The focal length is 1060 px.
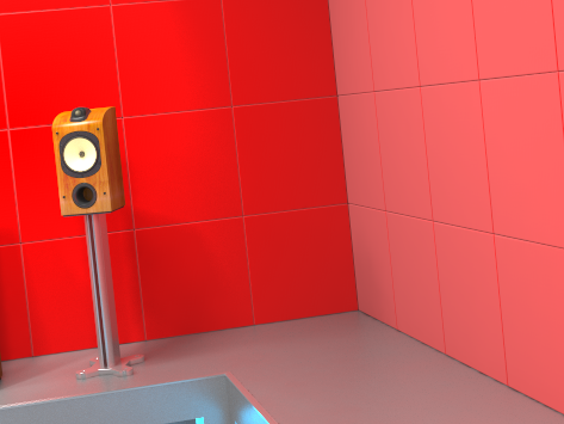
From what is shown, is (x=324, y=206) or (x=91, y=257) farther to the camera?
(x=324, y=206)

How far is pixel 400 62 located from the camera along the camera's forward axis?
4.08m

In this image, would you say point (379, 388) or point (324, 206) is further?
point (324, 206)

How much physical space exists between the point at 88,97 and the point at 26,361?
1.17m

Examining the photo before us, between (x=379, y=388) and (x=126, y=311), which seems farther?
(x=126, y=311)

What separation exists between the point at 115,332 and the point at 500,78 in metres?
1.88

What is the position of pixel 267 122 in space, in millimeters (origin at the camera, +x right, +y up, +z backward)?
(-66, 408, -4806)

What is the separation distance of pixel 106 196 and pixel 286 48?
1225 mm

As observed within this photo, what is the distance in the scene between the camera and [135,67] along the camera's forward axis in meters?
4.64

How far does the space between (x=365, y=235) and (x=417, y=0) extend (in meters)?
1.27

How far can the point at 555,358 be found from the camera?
3200 mm

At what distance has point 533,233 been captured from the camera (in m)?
3.22

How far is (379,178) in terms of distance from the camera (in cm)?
447

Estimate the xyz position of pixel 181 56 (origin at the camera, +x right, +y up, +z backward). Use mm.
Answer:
(-448, 694, -4686)

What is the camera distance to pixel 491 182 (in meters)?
3.45

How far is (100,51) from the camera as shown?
4.59 meters

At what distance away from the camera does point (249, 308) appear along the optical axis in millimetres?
4849

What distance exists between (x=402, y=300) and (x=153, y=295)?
3.67 ft

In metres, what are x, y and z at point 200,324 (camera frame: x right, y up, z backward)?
(-0.37, -0.50, -4.80)

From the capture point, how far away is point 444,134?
3.76 meters

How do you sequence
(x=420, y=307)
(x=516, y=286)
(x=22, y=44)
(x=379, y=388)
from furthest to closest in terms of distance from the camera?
(x=22, y=44) > (x=420, y=307) > (x=379, y=388) > (x=516, y=286)

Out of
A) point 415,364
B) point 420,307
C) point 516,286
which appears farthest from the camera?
point 420,307

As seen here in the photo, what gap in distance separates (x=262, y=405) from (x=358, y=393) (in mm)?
324
